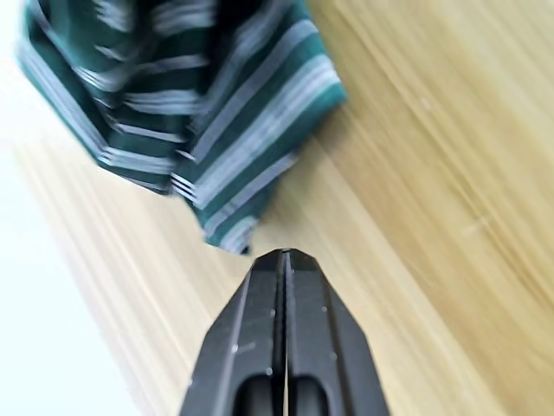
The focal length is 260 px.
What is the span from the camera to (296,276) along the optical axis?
7.1 cm

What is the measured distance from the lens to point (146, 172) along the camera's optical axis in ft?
0.586

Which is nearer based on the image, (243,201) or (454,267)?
(454,267)

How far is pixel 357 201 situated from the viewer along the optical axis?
13.9 cm

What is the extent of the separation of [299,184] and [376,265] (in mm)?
63

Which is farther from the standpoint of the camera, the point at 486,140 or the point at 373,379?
the point at 486,140

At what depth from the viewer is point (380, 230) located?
0.447 feet

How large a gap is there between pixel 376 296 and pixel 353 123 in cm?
9.4

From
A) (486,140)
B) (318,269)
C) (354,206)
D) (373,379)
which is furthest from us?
(354,206)

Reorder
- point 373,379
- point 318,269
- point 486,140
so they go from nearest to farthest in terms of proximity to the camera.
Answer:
point 373,379, point 318,269, point 486,140

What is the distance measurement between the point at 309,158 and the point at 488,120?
0.257 feet

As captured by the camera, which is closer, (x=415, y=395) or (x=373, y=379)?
(x=373, y=379)

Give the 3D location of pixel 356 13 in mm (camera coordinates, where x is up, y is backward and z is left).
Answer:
(93, -115, -33)

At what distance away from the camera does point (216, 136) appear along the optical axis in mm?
159

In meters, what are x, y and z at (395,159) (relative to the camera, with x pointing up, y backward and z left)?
(0.031, -0.123, -0.053)

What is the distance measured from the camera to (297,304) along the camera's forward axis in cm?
6.3

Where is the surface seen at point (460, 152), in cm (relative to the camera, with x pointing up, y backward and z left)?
(3.0, -10.8, -7.4)

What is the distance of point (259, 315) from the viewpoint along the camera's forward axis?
0.060m

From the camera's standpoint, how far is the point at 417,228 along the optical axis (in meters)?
0.126

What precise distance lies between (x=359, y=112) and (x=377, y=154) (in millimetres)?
22

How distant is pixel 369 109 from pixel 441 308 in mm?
103

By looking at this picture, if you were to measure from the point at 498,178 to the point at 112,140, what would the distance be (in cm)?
20.9

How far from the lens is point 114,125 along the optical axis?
6.55 inches
